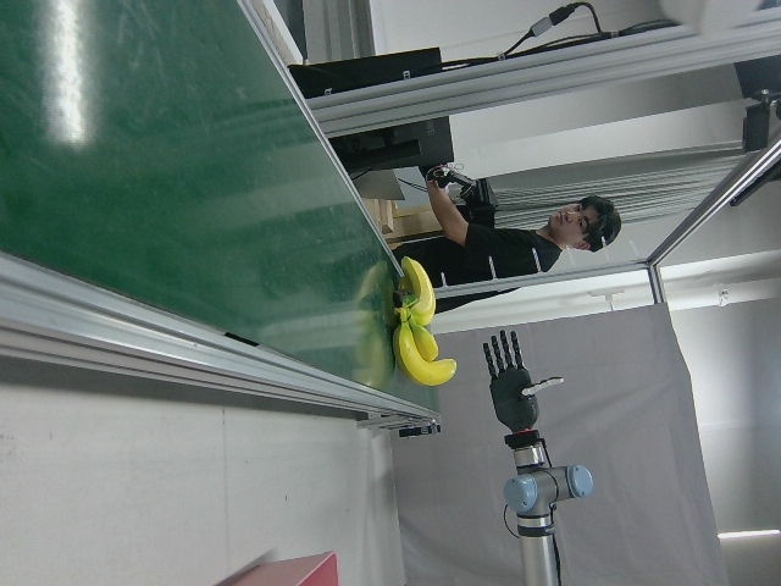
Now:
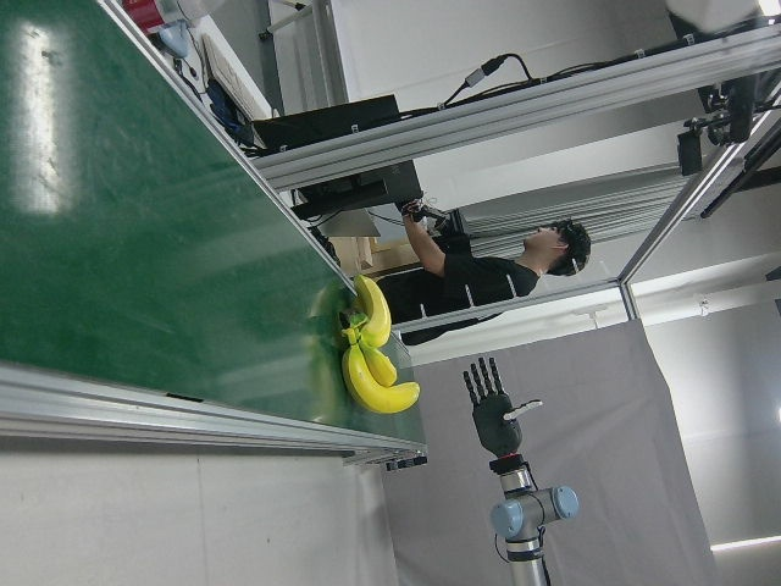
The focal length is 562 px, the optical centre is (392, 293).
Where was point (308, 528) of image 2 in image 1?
[322, 487]
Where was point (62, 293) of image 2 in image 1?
[127, 205]
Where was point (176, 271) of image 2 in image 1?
[236, 201]
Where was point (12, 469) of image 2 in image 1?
[42, 405]
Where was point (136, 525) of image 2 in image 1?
[161, 473]
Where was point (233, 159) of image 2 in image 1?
[289, 95]
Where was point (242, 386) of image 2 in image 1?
[292, 334]
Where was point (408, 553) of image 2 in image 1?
[412, 519]
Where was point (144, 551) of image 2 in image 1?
[169, 500]
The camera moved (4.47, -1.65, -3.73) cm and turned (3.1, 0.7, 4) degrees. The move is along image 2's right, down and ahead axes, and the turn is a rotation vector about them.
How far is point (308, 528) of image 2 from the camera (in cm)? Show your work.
In image 1: (322, 487)
Lens distortion: small
Corrected for the turn = (322, 487) rotated by (-3.1, -0.7, -4) degrees = (329, 527)
Parallax in x = 329 − 308 = 21 px
Pixels from centre = 329 − 392 = -63 px
Depth = (focal length × move right − pixels from centre × move ahead) / parallax = (562 × 4.47 − (-63) × (-3.73)) / 21 = (2512.14 − 234.99) / 21 = 2277.15 / 21 = 108.4 cm
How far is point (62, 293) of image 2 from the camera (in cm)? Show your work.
In image 1: (127, 205)
Lens distortion: small
Corrected for the turn = (127, 205) rotated by (-3.1, -0.7, -4) degrees = (116, 254)
Parallax in x = 116 − 62 = 54 px
Pixels from centre = 116 − 392 = -276 px
Depth = (focal length × move right − pixels from centre × move ahead) / parallax = (562 × 4.47 − (-276) × (-3.73)) / 54 = (2512.14 − 1029.48) / 54 = 1482.66 / 54 = 27.5 cm
